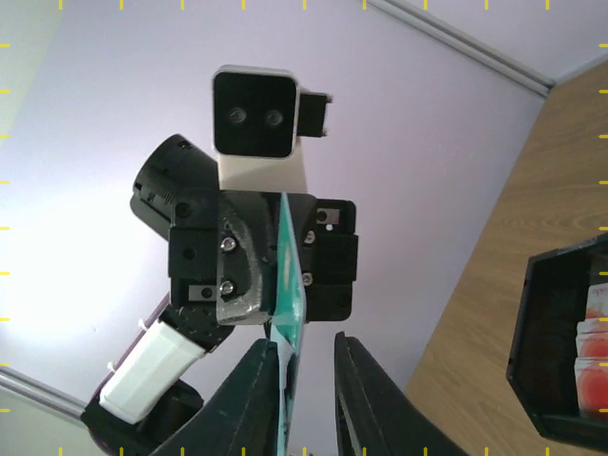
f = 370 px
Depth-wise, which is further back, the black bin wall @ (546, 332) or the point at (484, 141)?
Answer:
The point at (484, 141).
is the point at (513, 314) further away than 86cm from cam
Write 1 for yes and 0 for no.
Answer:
0
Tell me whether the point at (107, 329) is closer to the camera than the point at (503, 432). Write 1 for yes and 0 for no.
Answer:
0
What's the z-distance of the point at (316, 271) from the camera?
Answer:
19.9cm.
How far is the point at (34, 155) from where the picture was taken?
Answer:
73.6cm.
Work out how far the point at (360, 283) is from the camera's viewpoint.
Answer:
76.7cm.
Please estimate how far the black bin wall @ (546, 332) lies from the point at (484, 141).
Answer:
48.3cm.
